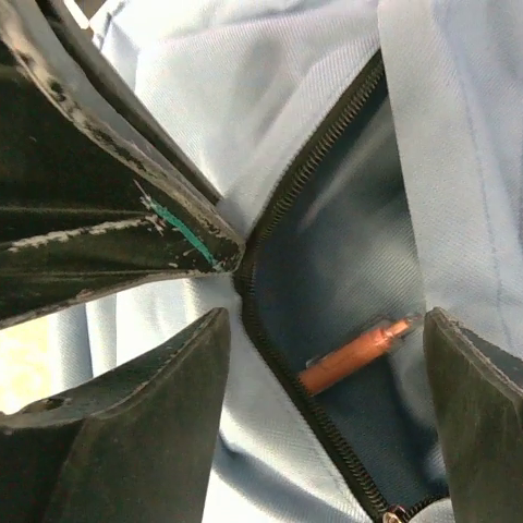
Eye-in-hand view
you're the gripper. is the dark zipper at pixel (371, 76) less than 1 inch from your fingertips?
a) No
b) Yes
a
